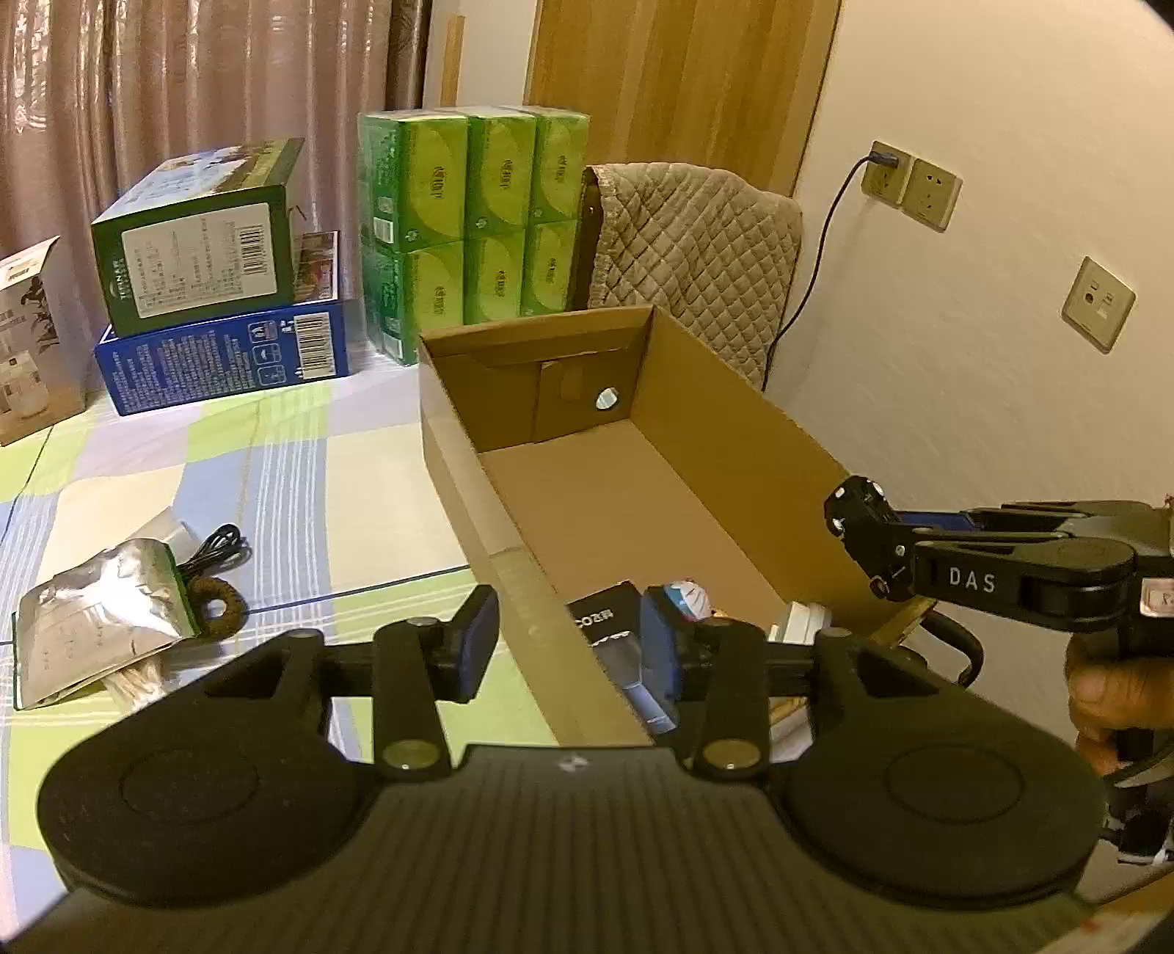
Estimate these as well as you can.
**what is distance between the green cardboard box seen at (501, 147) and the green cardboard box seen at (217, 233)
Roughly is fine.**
roughly 29 centimeters

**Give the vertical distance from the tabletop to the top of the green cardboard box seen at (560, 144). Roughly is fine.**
roughly 26 centimeters

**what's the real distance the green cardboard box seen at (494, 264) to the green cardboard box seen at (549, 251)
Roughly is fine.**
roughly 8 centimeters

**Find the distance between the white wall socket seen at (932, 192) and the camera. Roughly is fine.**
roughly 59 centimeters

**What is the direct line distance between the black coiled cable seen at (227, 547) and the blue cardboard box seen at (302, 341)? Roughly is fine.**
roughly 23 centimeters

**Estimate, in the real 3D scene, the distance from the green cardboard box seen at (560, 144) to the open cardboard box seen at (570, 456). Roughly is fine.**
roughly 35 centimeters

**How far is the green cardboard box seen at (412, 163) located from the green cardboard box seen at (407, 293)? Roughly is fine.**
roughly 14 centimeters

